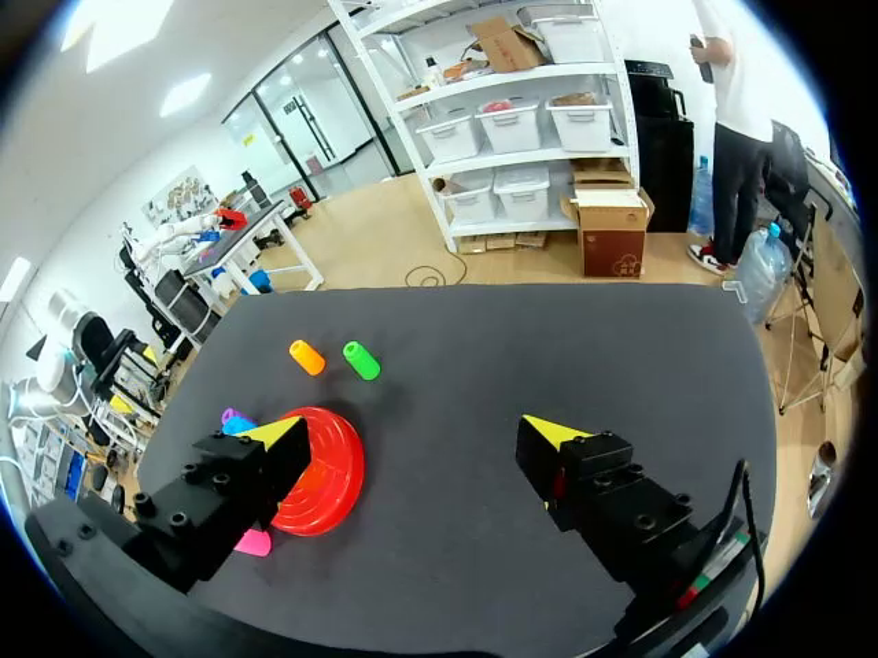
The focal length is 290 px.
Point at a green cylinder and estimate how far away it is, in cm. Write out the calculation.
Position in the image: (354, 352)
Edges: (346, 345), (377, 376)
Apparent span = √((377 - 346)² + (376 - 345)²) = 44 px
Actual span ≈ 5.8 cm
Distance = focal length · actual span / apparent span = 290 · 5.8 / 44 = 38.2 cm
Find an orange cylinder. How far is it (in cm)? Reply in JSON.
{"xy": [303, 352], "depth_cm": 40.6}
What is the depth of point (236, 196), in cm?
334.8
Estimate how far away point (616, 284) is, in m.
0.330
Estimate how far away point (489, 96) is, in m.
1.326
